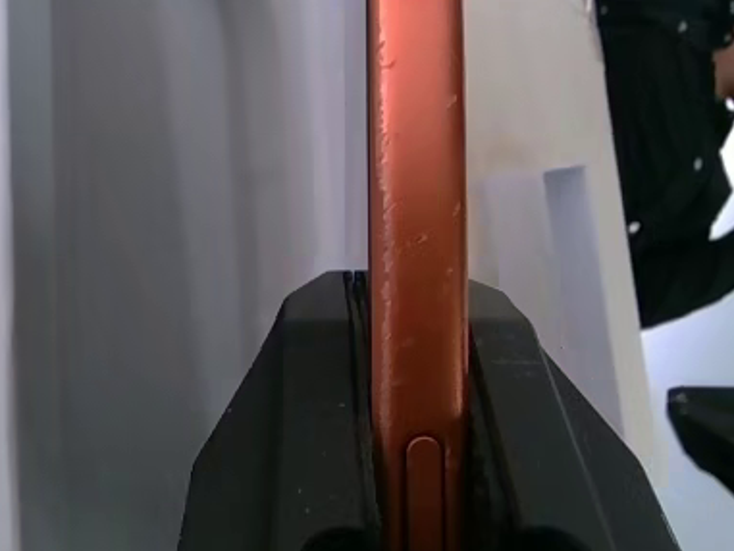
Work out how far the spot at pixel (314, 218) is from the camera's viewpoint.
17.3 centimeters.
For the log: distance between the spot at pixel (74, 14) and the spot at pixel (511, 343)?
8.2 centimeters.
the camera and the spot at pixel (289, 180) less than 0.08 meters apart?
Nope.
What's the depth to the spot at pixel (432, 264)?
6.5 centimeters.
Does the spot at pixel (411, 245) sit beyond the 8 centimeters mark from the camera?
Nope.
